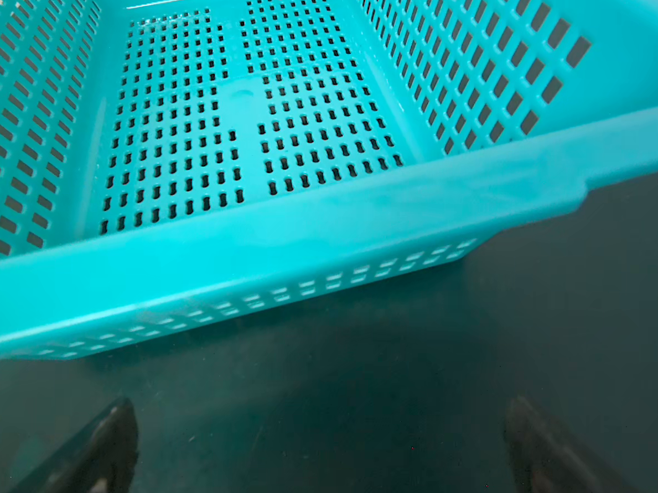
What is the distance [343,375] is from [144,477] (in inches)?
3.24

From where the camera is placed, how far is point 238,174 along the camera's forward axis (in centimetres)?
21.6

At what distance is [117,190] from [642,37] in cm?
23.7

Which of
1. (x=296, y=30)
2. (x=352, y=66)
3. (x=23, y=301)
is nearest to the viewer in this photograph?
(x=23, y=301)

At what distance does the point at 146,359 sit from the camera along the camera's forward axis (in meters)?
0.168

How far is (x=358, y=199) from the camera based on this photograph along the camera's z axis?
8.2 cm

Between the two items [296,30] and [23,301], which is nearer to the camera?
[23,301]

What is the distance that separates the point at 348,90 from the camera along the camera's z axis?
24.1 cm

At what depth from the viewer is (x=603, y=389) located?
0.495 feet

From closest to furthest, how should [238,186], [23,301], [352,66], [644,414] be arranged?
[23,301] → [644,414] → [238,186] → [352,66]

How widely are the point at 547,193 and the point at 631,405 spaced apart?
0.374ft

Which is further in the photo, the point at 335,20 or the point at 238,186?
the point at 335,20

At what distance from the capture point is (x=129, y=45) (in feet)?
0.928

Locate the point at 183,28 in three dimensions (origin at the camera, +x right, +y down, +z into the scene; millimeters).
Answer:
(-121, -171, 291)

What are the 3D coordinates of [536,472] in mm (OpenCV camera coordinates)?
(42, 43, 82)

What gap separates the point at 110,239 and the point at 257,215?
3.3 centimetres

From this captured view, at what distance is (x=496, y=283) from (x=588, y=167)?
0.321ft

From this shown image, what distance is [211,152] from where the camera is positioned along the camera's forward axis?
0.221 m

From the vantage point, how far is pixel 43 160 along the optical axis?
0.622ft

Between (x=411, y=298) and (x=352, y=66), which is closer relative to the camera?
(x=411, y=298)

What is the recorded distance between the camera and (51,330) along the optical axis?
0.245 ft

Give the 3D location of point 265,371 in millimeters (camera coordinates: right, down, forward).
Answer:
(-27, 48, 162)

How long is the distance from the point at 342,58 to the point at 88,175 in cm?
18.1
